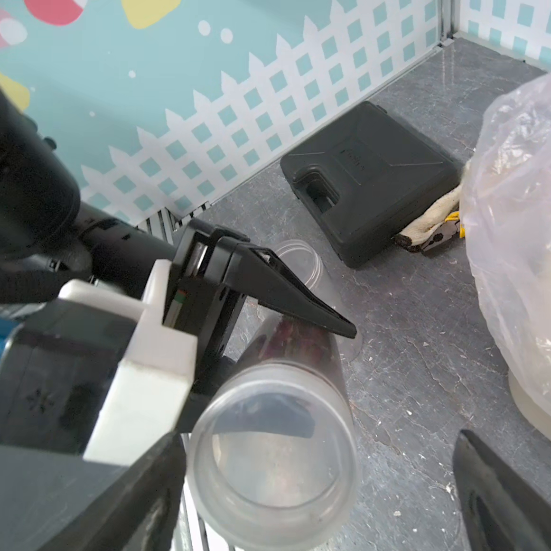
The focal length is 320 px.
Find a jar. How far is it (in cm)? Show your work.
Location: (290, 380)
Opposite edges: (214, 395), (356, 490)
Span in the image = √((356 - 214)² + (490 - 395)²) = 171 px
Actual span ≈ 5.2 cm
Depth = focal length · actual span / span in the image = 320 · 5.2 / 171 = 9.7 cm
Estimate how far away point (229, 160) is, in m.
0.697
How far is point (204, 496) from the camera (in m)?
0.098
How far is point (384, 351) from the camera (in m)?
0.395
